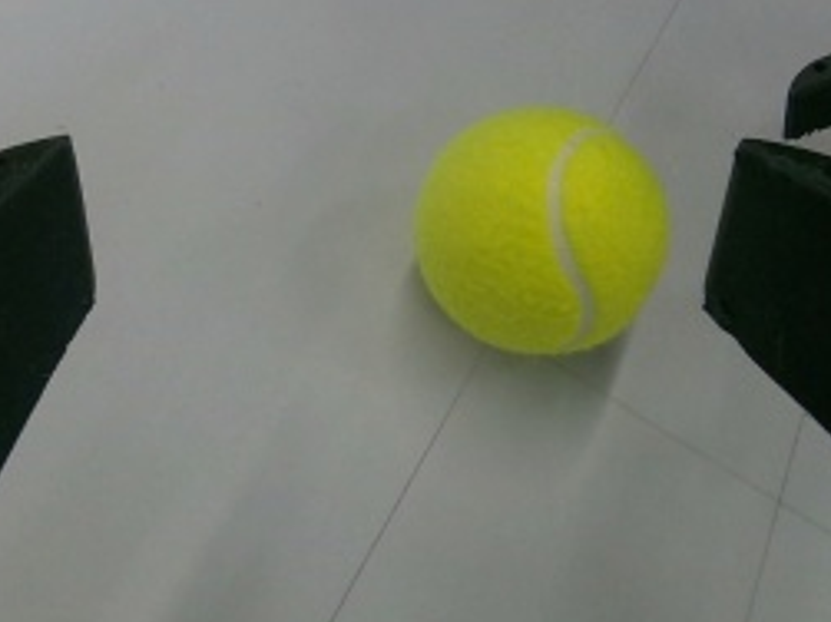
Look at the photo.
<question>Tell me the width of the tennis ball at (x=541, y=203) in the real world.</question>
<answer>6.1 cm</answer>
